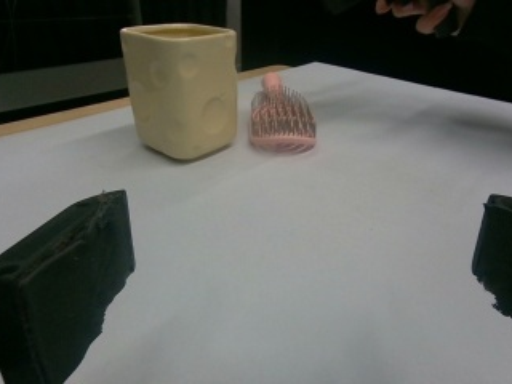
Give your best guess for how wide the cup at x=180, y=55 is. Answer: 3.8 inches
What's farther from the viewpoint: the cup at x=180, y=55 or the pink brush at x=284, y=122? Answer: the pink brush
